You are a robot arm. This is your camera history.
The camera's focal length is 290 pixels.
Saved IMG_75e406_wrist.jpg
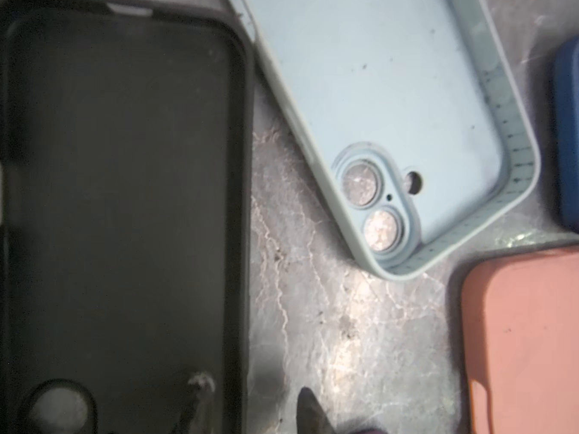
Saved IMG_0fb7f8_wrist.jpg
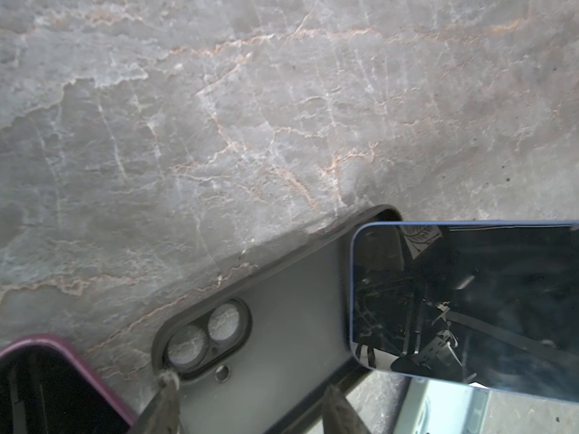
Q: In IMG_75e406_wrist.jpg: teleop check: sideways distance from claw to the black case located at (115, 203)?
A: 4.2 cm to the left.
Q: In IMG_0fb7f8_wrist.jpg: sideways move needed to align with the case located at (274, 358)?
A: 1.3 cm to the right.
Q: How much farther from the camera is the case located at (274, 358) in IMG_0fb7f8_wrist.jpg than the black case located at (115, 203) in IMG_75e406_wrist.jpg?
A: 4.5 cm.
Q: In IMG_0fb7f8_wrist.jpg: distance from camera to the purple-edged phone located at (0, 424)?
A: 8.3 cm.
